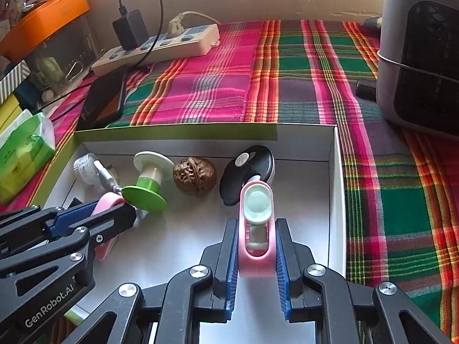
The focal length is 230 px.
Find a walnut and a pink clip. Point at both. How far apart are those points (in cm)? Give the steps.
Walnut: at (195, 177), depth ~ 14.4 cm
Pink clip: at (256, 213), depth ~ 11.5 cm
Gap in the image plane ~ 4.2 cm
Depth gap = 14.4 - 11.5 = 2.9 cm
Total distance = sqrt(gap in the image plane**2 + depth gap**2) = sqrt(4.2**2 + 2.9**2) = 5.1 cm
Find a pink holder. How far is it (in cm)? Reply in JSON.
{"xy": [256, 264], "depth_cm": 10.0}
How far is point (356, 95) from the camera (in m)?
0.208
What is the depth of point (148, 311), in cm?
6.1
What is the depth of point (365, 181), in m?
0.149
